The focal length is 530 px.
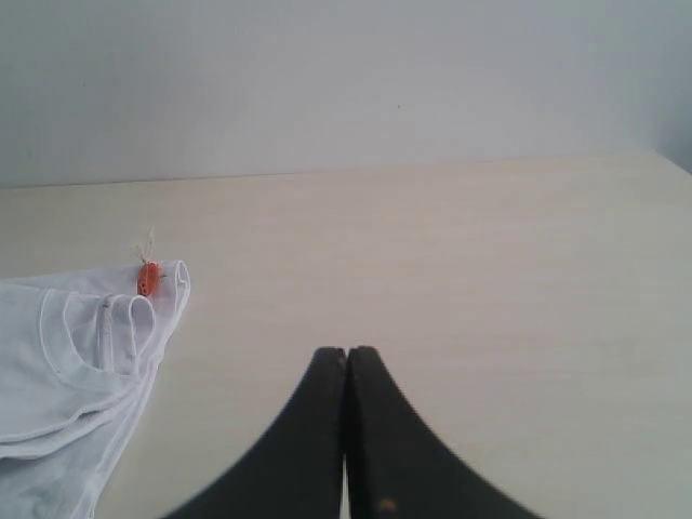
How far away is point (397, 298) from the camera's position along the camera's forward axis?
0.427 meters

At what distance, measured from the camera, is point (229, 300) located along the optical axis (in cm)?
43.6

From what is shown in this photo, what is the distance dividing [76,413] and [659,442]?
1.133ft

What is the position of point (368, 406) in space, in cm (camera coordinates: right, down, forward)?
(0.4, 2.8, 9.0)

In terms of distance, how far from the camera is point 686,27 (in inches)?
21.92

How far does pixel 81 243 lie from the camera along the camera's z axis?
1.699 ft

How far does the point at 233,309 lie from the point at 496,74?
1.229 ft

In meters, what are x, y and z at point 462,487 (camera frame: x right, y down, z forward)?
(0.015, 0.031, 0.067)

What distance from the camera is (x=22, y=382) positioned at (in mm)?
358

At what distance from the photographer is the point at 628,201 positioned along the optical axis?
0.542 m

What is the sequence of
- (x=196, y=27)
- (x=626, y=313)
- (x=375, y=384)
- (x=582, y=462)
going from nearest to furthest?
(x=375, y=384), (x=582, y=462), (x=626, y=313), (x=196, y=27)

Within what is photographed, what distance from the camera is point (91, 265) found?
1.588ft

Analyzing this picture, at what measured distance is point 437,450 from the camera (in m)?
0.077

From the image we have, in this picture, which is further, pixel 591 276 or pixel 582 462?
pixel 591 276

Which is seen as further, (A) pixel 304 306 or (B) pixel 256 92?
(B) pixel 256 92

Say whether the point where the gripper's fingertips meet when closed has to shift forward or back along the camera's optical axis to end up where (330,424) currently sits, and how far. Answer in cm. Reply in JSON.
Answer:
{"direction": "back", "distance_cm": 3.6}

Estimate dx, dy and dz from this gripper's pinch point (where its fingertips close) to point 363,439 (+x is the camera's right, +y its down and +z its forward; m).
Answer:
(0.001, -0.004, -0.039)

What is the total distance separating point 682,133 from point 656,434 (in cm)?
45.2

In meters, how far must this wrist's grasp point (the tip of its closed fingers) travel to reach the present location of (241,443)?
0.228

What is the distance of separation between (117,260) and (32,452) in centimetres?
21.7

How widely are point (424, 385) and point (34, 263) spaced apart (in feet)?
1.221

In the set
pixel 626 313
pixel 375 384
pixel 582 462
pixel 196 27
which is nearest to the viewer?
pixel 375 384

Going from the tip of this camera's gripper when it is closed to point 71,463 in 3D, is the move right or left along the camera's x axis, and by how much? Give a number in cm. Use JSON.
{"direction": "left", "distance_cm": 16.0}

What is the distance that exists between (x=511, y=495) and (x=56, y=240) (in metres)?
0.460

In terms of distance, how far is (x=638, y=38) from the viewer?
0.561 metres

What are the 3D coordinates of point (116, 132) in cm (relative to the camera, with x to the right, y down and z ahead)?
(-25.0, -11.9, 58.9)

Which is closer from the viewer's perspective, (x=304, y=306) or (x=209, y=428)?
(x=209, y=428)
